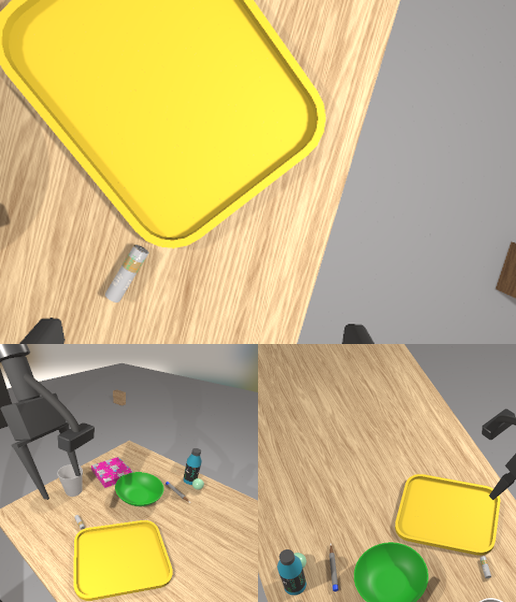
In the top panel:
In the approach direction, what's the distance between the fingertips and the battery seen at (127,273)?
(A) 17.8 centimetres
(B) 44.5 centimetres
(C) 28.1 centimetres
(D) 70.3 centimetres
A
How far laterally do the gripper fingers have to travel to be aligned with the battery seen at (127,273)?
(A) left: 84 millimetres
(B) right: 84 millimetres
A
